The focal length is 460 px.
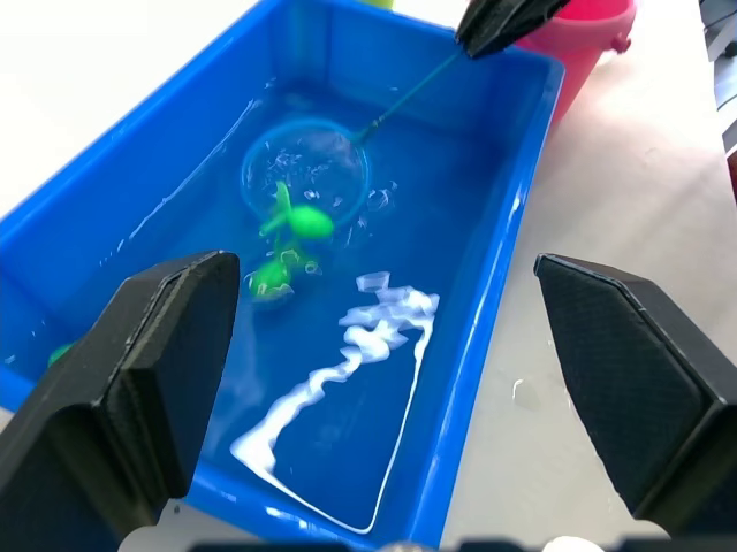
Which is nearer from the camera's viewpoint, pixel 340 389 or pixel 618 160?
pixel 340 389

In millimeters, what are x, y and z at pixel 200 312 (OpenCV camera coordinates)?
(-27, 6, 74)

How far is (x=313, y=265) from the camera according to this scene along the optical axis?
0.758 ft

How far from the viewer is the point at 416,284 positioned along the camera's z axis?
235mm

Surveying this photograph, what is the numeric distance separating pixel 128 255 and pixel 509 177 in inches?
7.44

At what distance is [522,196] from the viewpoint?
0.683 feet

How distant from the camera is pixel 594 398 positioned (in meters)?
0.080

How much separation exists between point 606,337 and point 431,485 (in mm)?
81

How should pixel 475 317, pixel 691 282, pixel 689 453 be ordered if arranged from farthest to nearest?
pixel 691 282 > pixel 475 317 > pixel 689 453

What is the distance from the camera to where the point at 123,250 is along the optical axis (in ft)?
0.705

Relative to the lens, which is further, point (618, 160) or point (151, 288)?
point (618, 160)

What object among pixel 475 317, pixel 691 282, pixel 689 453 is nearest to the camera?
pixel 689 453

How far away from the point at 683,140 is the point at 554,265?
37.2cm

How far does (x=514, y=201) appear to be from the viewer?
0.205 metres

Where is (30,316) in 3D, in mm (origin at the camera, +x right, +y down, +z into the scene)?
(-134, 17, 178)

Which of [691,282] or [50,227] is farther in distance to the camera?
[691,282]

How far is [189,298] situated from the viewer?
69 mm

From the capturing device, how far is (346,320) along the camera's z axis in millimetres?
220

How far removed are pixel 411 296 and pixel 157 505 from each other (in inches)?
6.87

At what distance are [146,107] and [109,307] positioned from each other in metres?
0.175

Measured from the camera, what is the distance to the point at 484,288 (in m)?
0.180

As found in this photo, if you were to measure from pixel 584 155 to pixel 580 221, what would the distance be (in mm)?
74

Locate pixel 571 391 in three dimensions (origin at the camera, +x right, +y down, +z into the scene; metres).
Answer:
(0.040, 0.023, 0.088)
